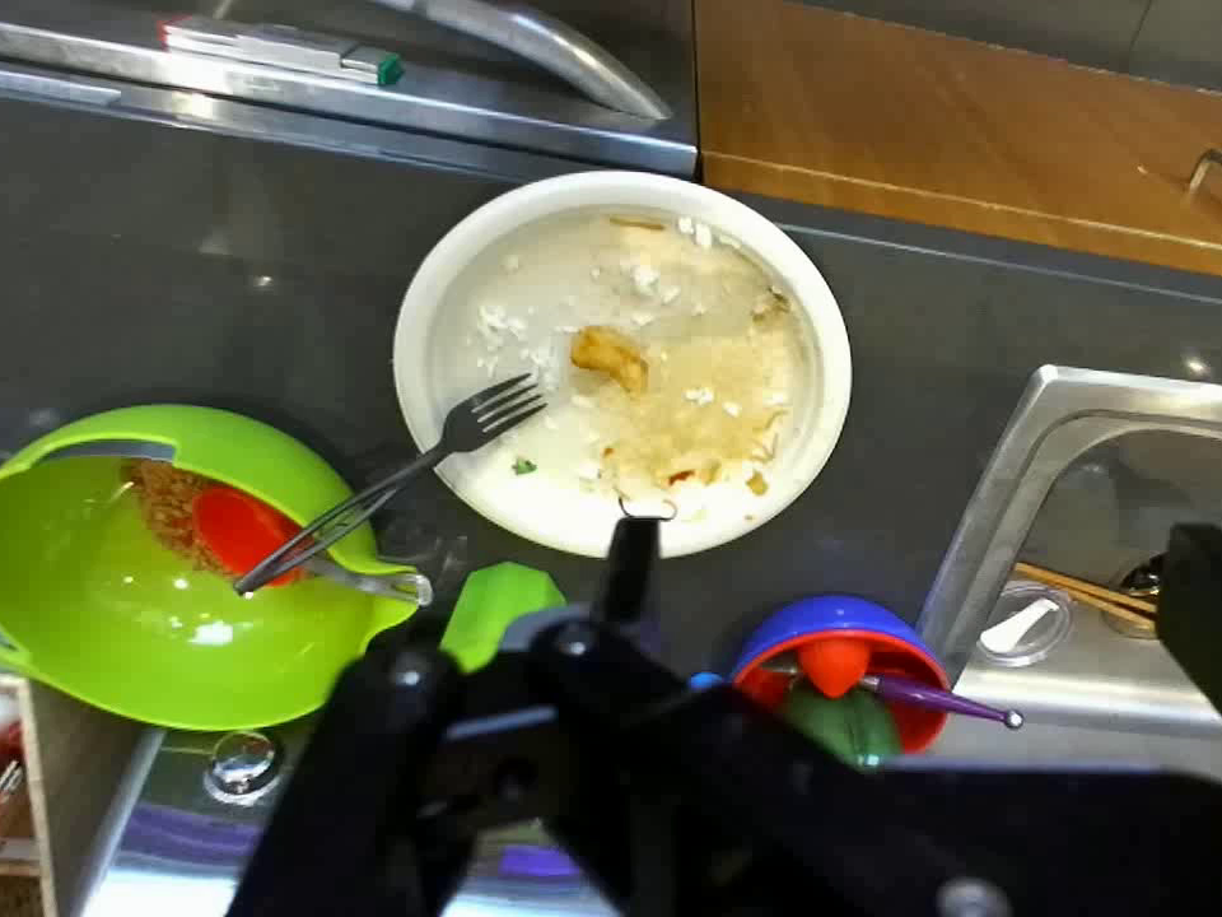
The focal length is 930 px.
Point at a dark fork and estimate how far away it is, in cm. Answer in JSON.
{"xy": [405, 476], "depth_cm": 44.3}
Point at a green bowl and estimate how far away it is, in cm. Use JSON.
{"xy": [171, 624], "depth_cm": 51.4}
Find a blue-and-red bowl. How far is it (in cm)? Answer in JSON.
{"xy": [825, 617], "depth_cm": 55.5}
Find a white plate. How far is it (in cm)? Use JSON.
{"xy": [723, 371], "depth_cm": 48.1}
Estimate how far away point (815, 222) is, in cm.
45.3
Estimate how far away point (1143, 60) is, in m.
1.19
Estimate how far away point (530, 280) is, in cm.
44.9
